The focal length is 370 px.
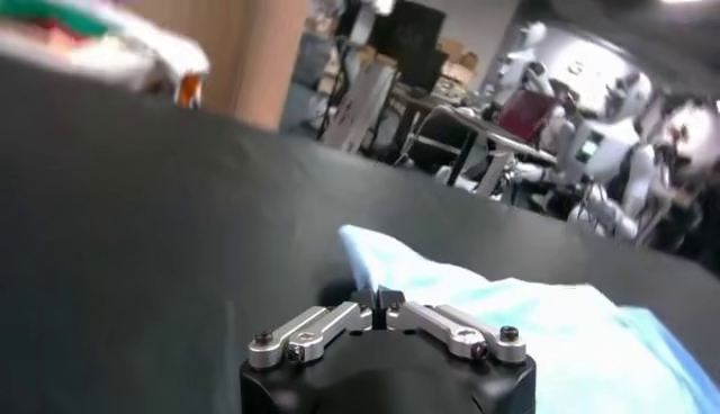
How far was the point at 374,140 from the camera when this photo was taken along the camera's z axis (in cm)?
229.2

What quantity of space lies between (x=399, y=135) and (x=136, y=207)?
2.13m

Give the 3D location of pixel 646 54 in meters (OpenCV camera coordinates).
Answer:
(4.753, -2.552, 6.081)

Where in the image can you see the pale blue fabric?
(529, 336)

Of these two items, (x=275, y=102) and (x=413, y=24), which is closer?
(x=275, y=102)

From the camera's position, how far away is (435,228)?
0.44 m

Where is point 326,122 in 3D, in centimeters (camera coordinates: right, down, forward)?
(-32.4, -83.0, 356.4)

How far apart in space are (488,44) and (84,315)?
298.52 inches

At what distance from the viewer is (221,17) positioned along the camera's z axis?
1.59 metres

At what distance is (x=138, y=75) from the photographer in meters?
0.69

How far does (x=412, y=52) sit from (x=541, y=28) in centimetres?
128.5

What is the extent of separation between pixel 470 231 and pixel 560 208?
176.9cm

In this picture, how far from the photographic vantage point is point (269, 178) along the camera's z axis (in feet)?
1.30

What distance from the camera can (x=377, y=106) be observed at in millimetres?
2413

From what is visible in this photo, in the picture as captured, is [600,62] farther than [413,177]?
Yes

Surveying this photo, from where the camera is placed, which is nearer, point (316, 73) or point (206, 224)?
point (206, 224)

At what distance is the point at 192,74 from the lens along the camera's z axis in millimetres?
1026

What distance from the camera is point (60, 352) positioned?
0.539 feet
